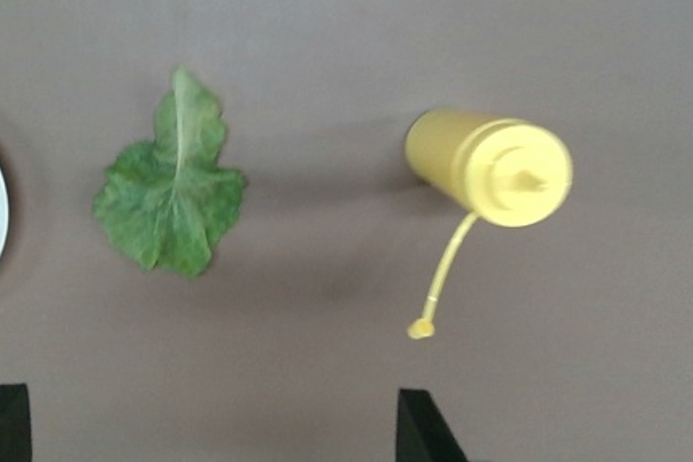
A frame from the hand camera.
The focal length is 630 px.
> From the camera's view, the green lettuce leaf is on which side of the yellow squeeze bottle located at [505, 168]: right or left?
left
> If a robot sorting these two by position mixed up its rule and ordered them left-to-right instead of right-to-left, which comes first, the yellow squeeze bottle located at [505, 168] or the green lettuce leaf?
the green lettuce leaf
